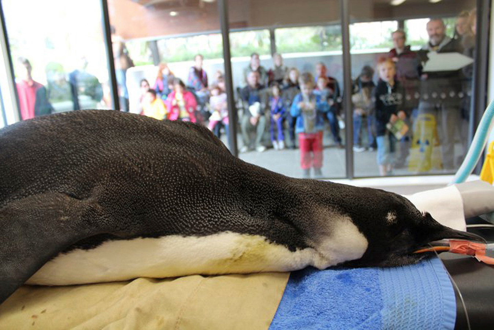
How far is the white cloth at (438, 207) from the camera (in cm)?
91.3
